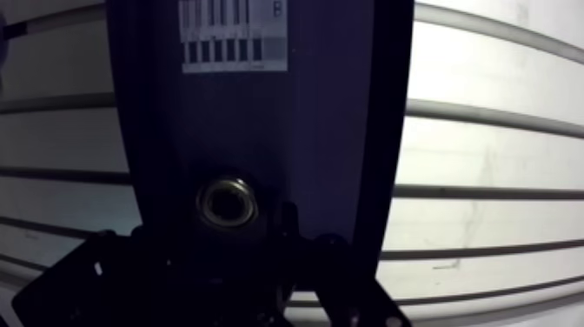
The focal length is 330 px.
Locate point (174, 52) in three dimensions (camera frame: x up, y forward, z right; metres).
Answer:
(0.057, 0.145, -0.054)

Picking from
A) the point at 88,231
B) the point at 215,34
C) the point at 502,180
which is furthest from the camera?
the point at 88,231

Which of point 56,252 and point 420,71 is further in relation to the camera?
point 56,252

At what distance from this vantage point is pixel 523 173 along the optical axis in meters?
0.178

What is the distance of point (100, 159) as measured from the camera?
18.0cm

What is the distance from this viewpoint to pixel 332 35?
0.141 metres

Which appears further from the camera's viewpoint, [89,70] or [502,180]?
[502,180]

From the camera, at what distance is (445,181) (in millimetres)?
182

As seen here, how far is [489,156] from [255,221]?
5.69 inches

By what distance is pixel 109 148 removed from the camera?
177 millimetres

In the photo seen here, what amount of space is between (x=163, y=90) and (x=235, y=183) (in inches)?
2.36

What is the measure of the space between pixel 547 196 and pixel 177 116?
0.250m

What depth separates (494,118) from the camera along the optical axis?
0.546 feet

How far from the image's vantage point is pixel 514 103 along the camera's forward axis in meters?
0.157

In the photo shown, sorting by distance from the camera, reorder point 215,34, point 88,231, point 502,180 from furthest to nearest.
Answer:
point 88,231 > point 502,180 > point 215,34

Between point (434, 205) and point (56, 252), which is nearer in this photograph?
point (434, 205)

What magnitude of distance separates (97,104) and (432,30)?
0.612 ft

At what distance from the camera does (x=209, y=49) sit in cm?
14.4

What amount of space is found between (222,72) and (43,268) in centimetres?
25.1

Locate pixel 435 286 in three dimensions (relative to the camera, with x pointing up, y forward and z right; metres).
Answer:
(-0.086, 0.224, 0.111)

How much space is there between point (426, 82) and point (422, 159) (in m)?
0.044

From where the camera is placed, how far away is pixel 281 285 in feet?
0.358

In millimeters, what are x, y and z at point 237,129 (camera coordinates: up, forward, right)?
(21, 163, -25)
